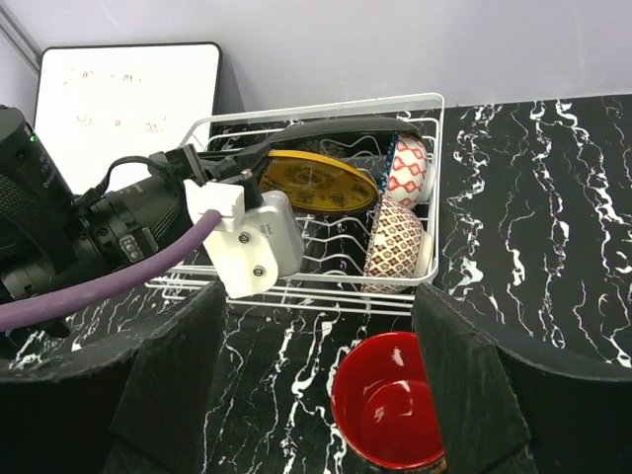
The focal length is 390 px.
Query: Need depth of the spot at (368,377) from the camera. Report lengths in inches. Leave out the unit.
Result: 13.9
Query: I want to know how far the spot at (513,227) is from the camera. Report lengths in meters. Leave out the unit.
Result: 0.495
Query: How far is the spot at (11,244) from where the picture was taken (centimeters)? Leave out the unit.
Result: 18.6
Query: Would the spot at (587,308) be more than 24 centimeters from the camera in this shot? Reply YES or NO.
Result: YES
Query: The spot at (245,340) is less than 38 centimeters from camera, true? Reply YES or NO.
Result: NO
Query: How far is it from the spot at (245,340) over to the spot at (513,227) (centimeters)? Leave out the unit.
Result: 37.1
